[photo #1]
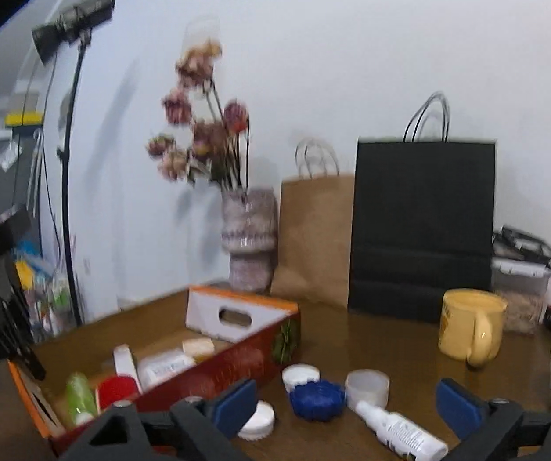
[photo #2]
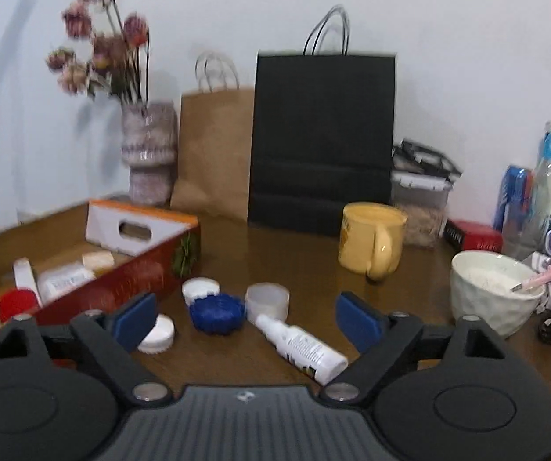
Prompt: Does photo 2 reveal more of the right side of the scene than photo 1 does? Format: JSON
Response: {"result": "yes"}

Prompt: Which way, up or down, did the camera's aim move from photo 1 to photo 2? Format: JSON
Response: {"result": "down"}

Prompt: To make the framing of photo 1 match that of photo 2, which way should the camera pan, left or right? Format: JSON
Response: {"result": "right"}

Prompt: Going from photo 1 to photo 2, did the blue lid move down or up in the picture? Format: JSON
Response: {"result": "up"}

